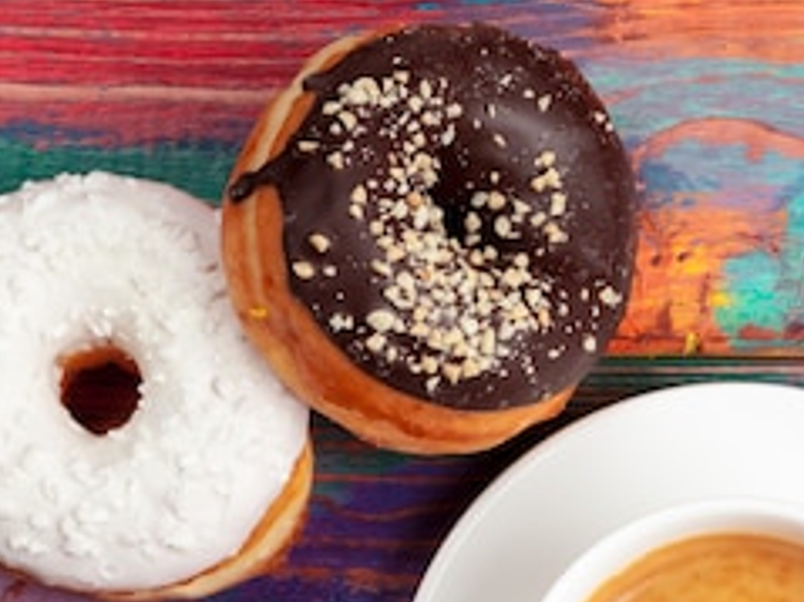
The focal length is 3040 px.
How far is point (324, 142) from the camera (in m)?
0.632
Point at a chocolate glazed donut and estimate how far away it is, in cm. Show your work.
Pixel: (432, 233)
Edges: (398, 448), (465, 25)
Size in the image = √((465 − 398)² + (448 − 25)²) = 428 px
True size ≈ 9.0 cm
Depth = focal length × true size ÷ size in the image = 3040 × 9.0 ÷ 428 = 63.9 cm
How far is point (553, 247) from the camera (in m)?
0.642
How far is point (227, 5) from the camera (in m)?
0.698
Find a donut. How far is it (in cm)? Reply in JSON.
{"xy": [95, 395], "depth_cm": 67.8}
